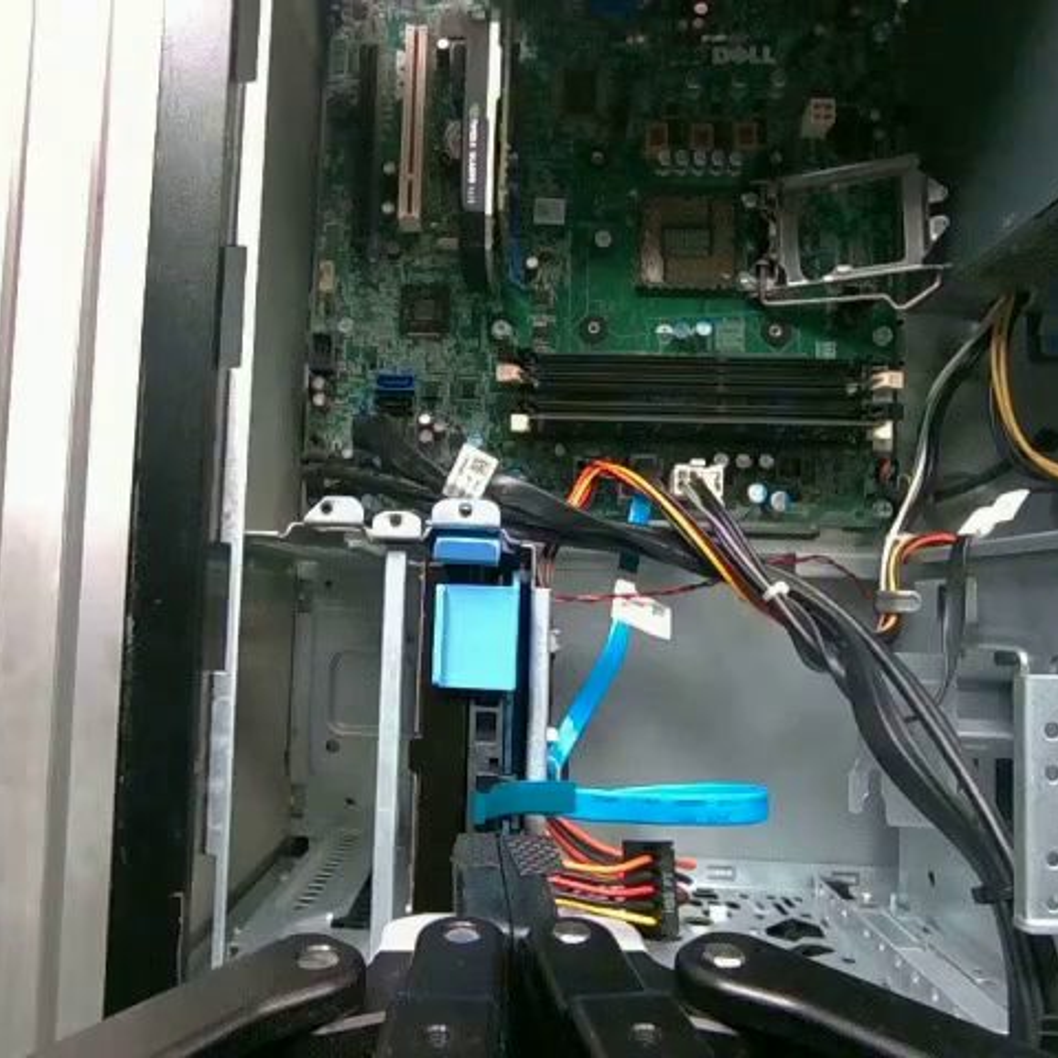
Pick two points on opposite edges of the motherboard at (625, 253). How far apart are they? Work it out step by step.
Real span ≈ 25.1 cm
Opposite edges: (318, 235), (938, 273)
Span in pixels = √((938 - 318)² + (273 - 235)²) = 621 px
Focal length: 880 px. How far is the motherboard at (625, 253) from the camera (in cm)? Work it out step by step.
Distance = focal length · real span / span in pixels = 880 · 25.1 / 621 = 35.6 cm
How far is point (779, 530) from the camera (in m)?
0.359
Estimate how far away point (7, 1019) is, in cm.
38.4
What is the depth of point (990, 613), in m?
0.283
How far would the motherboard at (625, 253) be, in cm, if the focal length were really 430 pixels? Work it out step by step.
Distance = focal length · real span / span in pixels = 430 · 25.1 / 621 = 17.4 cm
